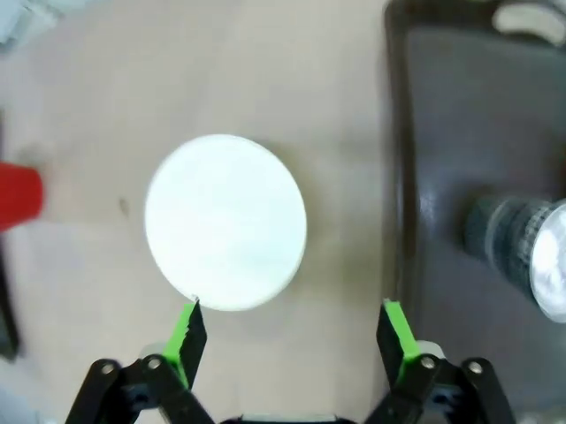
(1) distance from camera to the spot at <470, 193>? Measure in mm. Answer in a sentence.
Solution: The depth of the spot at <470, 193> is 210mm.
(2) How far is the spot at <89, 142> from me, looking through this camera? Measure in mm. Answer in a sentence.
Solution: Along the camera's viewing axis, the spot at <89, 142> is 276mm out.
(3) Now determine: the spot at <52, 311> or the spot at <333, 112>, which is farther from the camera? Answer in a sentence.
Solution: Of the pair the spot at <52, 311> and the spot at <333, 112>, the one farther out is the spot at <52, 311>.
(4) How far off is the spot at <327, 322> from whoever took this picture? Measure in mm. Answer in a sentence.
Solution: From the lens, the spot at <327, 322> is about 248mm away.
(5) Please give distance of the spot at <52, 311> from the spot at <468, 330>. Measure in mm. Answer in a sentence.
Solution: The segment joining the spot at <52, 311> and the spot at <468, 330> has a length of 453mm.
(6) From the camera, how far is the spot at <347, 29>? Measure in mm. Answer in a sentence.
Solution: The estimated depth of the spot at <347, 29> from the camera is 219mm.
(7) Estimate the true distance between the spot at <327, 322> and the spot at <470, 193>. Measure in mm. Answer in a sentence.
Solution: The spot at <327, 322> and the spot at <470, 193> are 151mm apart.
(8) What's the depth to the spot at <468, 330>? Measure in mm. Answer in a sentence.
Solution: In camera coordinates, the spot at <468, 330> has a depth of 220mm.
